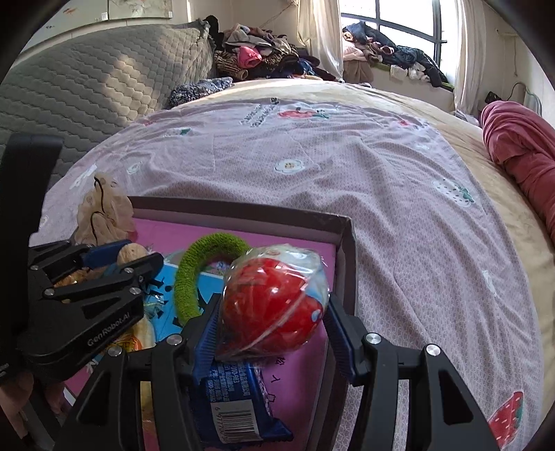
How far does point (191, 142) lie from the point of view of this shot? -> Maybe 0.328 meters.
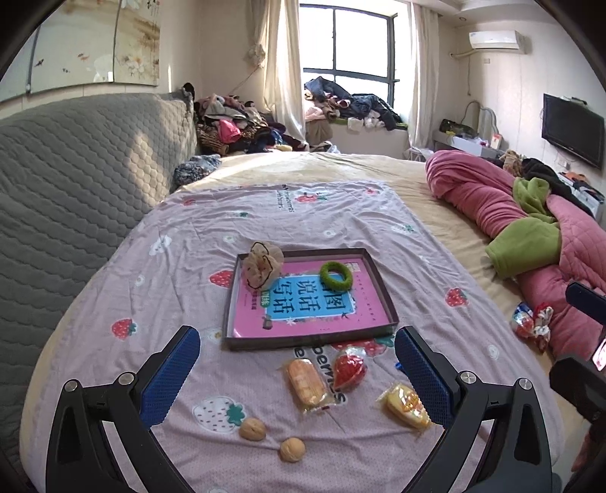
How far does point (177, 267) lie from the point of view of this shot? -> Maybe 0.525 meters.
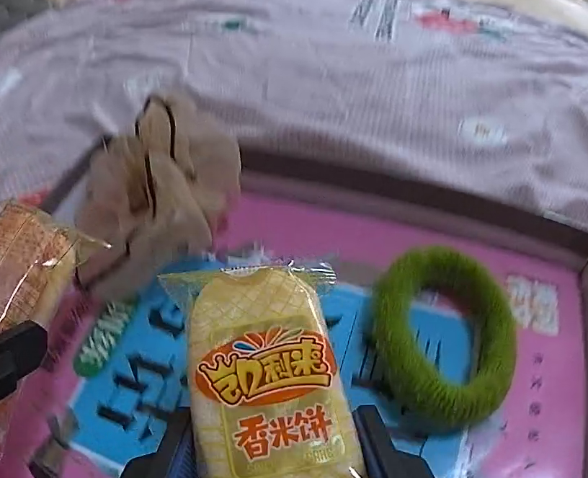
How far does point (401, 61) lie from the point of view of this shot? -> Maybe 0.363 meters.
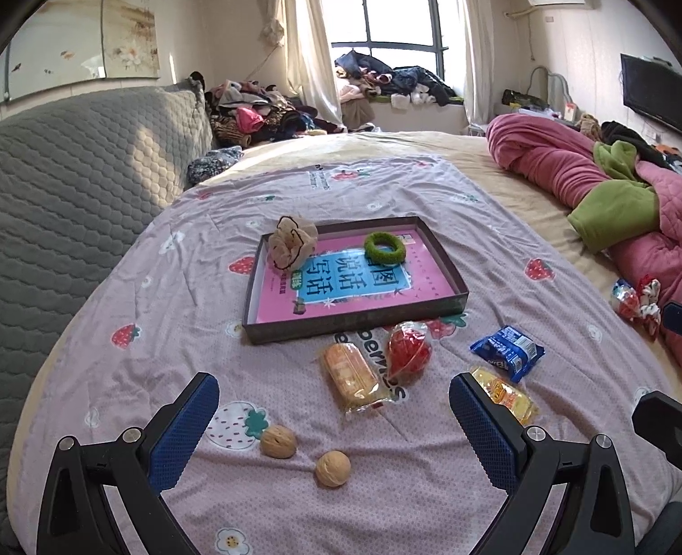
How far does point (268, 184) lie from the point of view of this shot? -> Maybe 0.799 meters.
